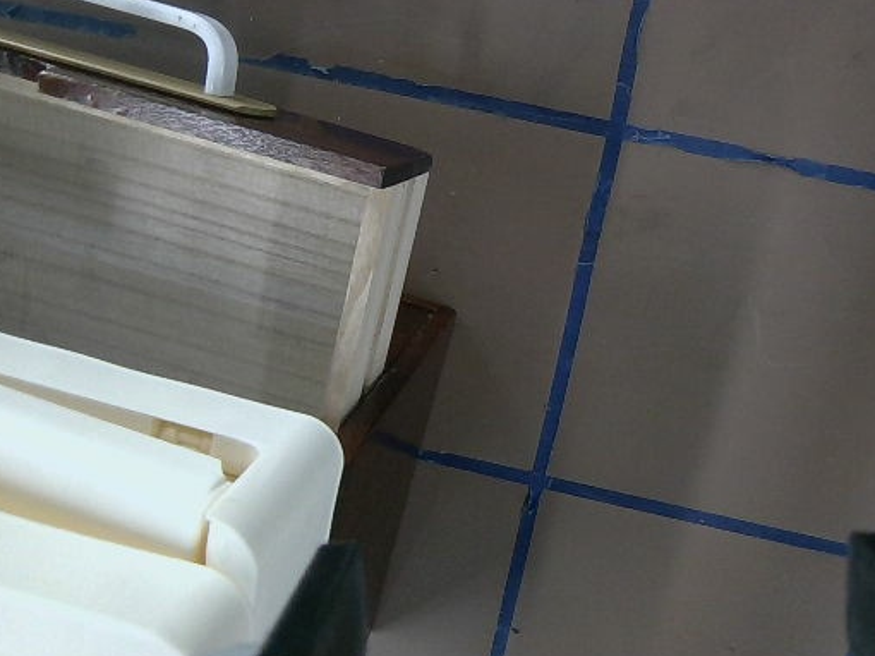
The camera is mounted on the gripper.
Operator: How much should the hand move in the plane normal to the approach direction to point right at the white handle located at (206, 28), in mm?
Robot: Move the gripper 150 mm left and 141 mm up.
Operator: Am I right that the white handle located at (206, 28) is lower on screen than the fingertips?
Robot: No.
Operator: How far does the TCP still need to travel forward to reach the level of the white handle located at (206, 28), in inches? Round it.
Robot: Close to 7 in.
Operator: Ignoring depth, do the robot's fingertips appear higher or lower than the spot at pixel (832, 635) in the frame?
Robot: In the frame, the robot's fingertips appear higher than the spot at pixel (832, 635).
